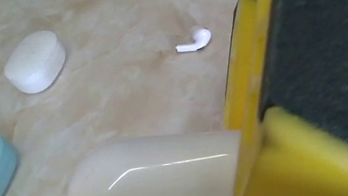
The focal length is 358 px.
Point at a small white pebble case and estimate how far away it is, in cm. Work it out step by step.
Pixel: (35, 63)
Edges: (14, 85), (59, 39)
Span in the image = √((59 − 14)² + (85 − 39)²) = 64 px
Physical span ≈ 5.5 cm
Distance = focal length × physical span ÷ span in the image = 358 × 5.5 ÷ 64 = 30.8 cm
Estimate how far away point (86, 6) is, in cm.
37.9
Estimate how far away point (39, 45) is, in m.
0.314
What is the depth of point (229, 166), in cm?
7.6
